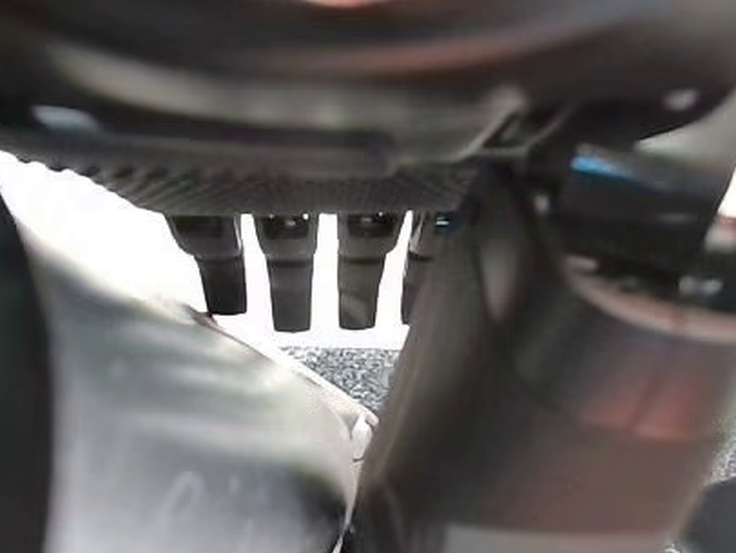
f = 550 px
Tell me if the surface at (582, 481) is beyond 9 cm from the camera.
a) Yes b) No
b

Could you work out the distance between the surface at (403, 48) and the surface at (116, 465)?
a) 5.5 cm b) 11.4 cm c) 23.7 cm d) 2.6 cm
a

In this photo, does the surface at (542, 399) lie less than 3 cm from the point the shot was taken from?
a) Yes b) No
b

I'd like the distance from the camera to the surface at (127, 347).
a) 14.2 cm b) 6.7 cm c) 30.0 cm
b

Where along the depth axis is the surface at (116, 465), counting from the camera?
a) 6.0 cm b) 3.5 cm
a

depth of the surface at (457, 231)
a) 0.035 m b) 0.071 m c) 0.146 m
b

